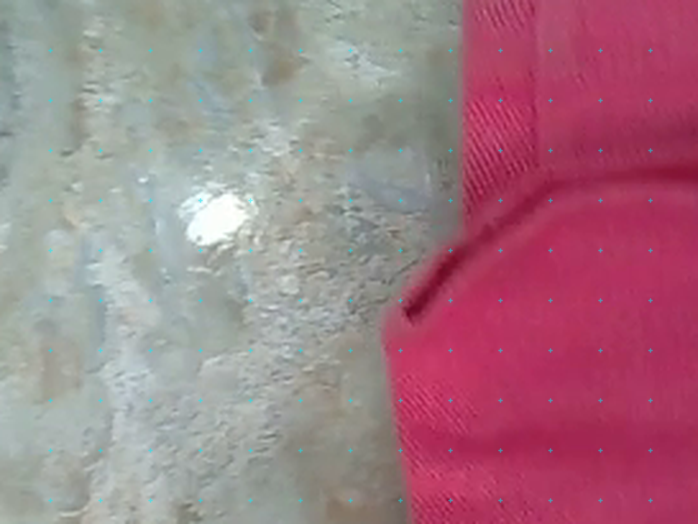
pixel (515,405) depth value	0.205 meters
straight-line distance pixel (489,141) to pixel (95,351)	0.111 meters
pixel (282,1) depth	0.226 meters
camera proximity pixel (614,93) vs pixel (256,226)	Pixel (614,93)
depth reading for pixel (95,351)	0.249 meters
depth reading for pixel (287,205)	0.234 meters
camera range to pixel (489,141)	0.201 meters
